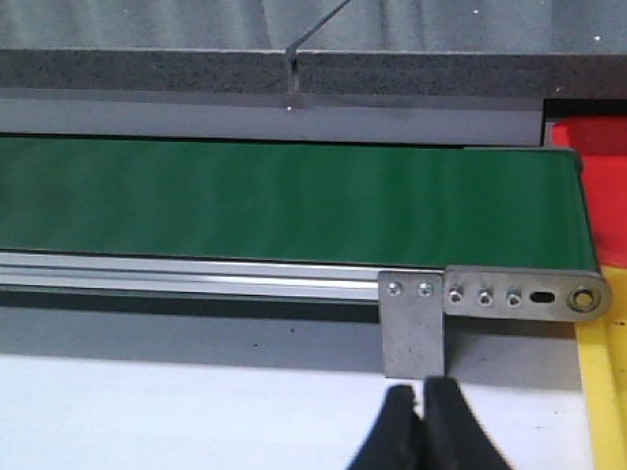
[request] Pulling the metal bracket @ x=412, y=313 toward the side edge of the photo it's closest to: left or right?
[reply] right
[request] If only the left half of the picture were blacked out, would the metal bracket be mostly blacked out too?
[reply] no
